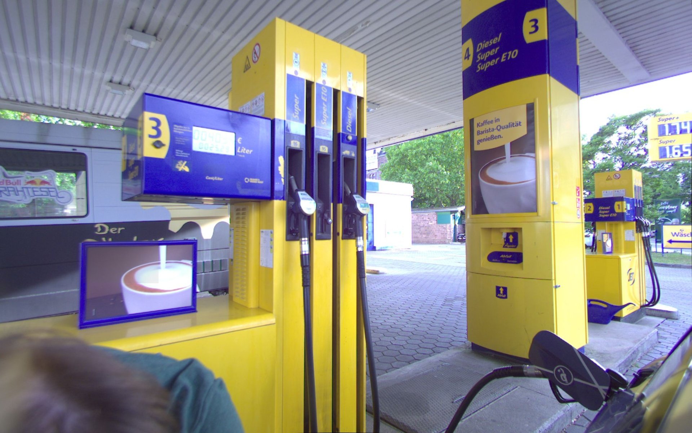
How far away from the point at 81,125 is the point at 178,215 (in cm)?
156

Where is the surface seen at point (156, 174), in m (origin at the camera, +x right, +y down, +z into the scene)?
(-0.65, -0.13, 1.26)

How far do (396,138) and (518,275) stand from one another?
20.4 feet

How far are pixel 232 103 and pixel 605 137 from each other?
1086 inches

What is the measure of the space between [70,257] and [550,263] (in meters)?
17.4

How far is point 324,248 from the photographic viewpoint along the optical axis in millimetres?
10532

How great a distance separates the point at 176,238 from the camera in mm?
4980

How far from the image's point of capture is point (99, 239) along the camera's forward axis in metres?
1.38

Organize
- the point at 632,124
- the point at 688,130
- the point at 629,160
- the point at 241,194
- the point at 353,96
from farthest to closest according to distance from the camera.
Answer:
1. the point at 632,124
2. the point at 629,160
3. the point at 688,130
4. the point at 353,96
5. the point at 241,194

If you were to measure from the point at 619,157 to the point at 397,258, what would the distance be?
644 inches

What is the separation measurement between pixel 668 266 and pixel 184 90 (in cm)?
2008

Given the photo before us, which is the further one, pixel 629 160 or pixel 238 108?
pixel 629 160

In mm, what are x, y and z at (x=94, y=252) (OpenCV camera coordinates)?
(-3050, 477, 4415)

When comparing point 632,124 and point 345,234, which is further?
point 632,124

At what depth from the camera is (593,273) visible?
17.4 ft

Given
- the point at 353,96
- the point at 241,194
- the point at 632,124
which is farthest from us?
the point at 632,124

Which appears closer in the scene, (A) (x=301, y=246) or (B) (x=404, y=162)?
(A) (x=301, y=246)

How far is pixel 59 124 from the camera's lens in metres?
4.39

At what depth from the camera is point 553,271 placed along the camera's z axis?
1301cm

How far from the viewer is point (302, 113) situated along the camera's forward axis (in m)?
1.85

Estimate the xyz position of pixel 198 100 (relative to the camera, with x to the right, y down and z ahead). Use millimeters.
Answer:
(-566, -425, 1418)

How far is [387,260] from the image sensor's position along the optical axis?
1667 cm

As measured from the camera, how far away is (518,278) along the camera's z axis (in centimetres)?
1074
